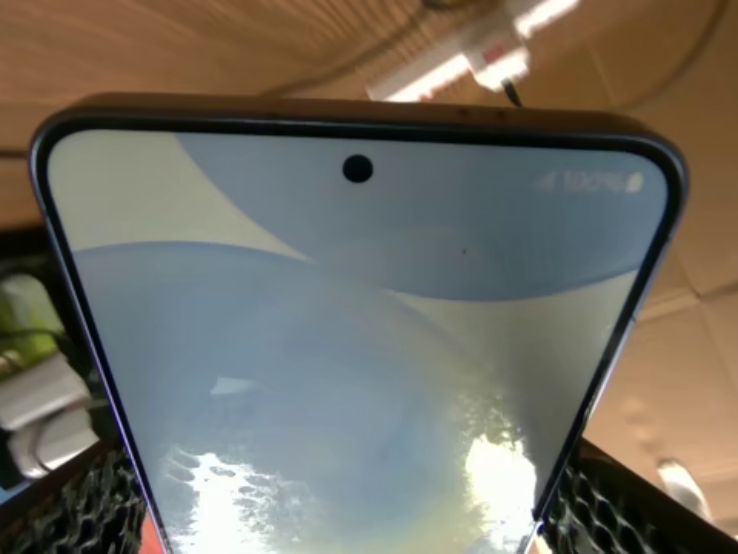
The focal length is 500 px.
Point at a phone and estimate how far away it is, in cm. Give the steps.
Location: (360, 268)
Edge pixels: (82, 321), (625, 338)
Apparent span = √((625 - 82)² + (338 - 321)²) = 543 px
True span ≈ 7.5 cm
Depth = focal length × true span / apparent span = 500 × 7.5 / 543 = 6.9 cm
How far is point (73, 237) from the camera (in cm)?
6.2
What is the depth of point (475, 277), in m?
0.07
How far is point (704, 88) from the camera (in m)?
0.73
